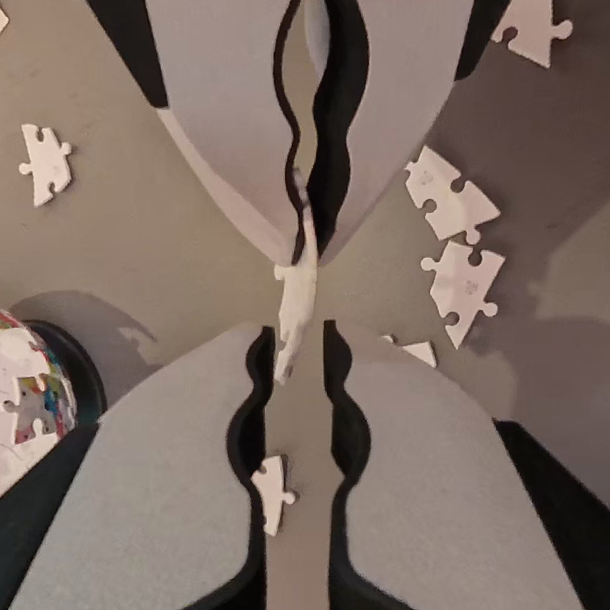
1. Need depth of the surface at (535, 244) from the camera. (in cm) Answer in JSON.
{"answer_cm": 23.6}
2. Need depth of the surface at (589, 419) from the camera. (in cm) Answer in JSON.
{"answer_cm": 23.1}
3. Need depth of the surface at (252, 117) from the camera. (in cm) Answer in JSON.
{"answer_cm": 12.3}
4. Need depth of the surface at (566, 328) from the camera. (in cm) Answer in JSON.
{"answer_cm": 23.3}
5. Need depth of the surface at (269, 321) from the camera. (in cm) Answer in JSON.
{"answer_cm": 27.7}
6. Need depth of the surface at (163, 64) from the camera. (in cm) Answer in JSON.
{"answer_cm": 11.3}
7. How far is the surface at (566, 328) to the surface at (589, 419)? (in cm) Answer in JSON.
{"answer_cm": 3.7}
8. Could you tell me how far apart the surface at (163, 64) and the surface at (252, 117) really are? (in cm) Answer in JSON.
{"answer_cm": 1.9}
